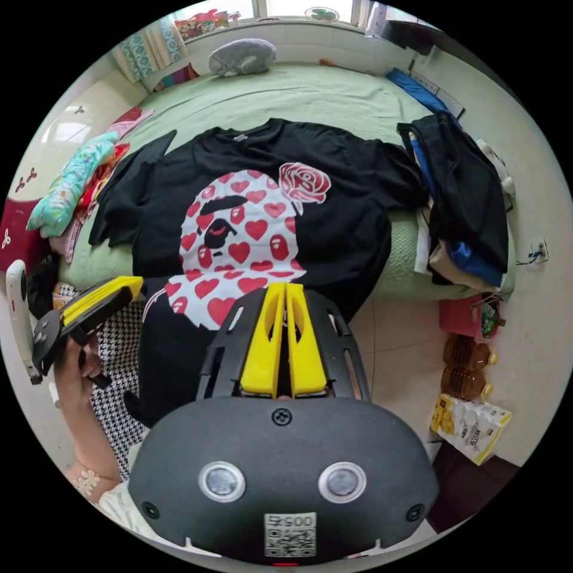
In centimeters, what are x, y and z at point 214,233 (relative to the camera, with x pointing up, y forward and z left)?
(10.1, 28.1, 13.1)

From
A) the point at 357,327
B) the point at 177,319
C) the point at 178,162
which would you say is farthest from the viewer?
the point at 357,327

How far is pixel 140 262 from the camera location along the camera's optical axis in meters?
0.293

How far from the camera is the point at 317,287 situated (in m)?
0.241

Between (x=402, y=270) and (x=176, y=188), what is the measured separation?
1.742 feet

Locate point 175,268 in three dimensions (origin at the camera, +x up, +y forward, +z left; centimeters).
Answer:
(4.1, 29.3, 22.2)

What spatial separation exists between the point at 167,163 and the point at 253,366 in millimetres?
544

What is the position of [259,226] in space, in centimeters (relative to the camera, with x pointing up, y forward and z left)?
(10.7, 27.4, 4.5)

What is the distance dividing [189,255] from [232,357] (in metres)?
0.287

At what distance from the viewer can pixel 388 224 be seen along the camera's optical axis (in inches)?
9.88

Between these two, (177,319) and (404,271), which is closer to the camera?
(177,319)

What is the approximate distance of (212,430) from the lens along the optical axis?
0.039 metres

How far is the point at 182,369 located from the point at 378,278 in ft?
1.153

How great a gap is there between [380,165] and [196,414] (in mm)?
467

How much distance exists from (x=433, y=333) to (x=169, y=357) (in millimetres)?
1132

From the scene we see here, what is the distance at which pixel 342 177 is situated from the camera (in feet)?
0.898

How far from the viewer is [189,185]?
305 millimetres

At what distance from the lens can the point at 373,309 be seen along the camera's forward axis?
0.732 meters

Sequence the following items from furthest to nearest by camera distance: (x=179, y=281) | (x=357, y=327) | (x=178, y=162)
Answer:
(x=357, y=327) → (x=178, y=162) → (x=179, y=281)

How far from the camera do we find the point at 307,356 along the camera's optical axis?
7.0 centimetres

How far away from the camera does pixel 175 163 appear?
1.014ft

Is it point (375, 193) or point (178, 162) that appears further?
point (178, 162)

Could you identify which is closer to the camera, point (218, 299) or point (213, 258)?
point (218, 299)
